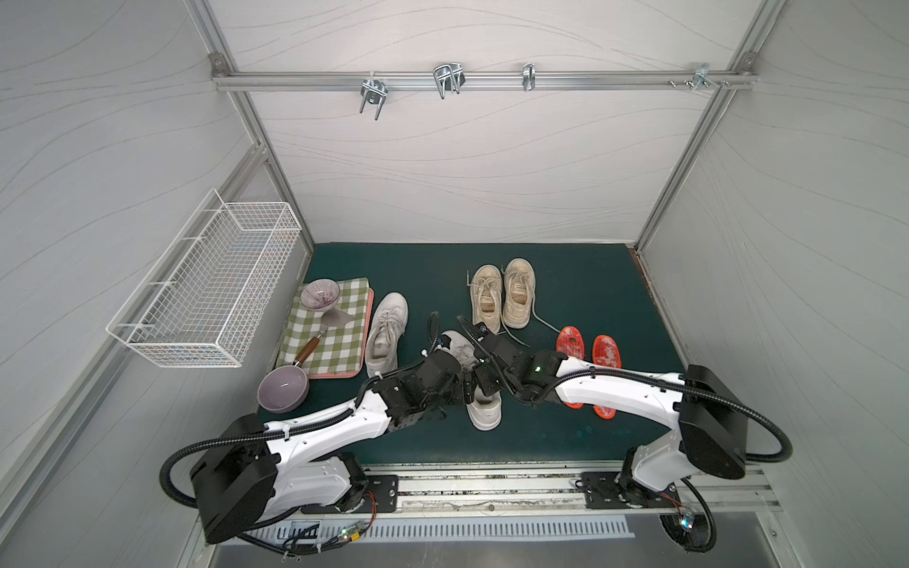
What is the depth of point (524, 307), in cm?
97.5
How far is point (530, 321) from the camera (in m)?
1.034
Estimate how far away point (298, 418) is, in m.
0.486
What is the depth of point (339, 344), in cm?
98.5
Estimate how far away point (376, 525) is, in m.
0.720
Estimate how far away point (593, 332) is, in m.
1.007
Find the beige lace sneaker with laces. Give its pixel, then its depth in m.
(520, 282), 1.052 m
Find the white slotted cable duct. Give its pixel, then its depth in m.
(556, 529), 0.717 m
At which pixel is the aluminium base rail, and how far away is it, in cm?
(431, 493), 76.5 cm
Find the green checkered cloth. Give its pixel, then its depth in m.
(341, 350), 0.966 m
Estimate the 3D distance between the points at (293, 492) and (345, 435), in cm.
12.0
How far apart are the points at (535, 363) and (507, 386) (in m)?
0.065
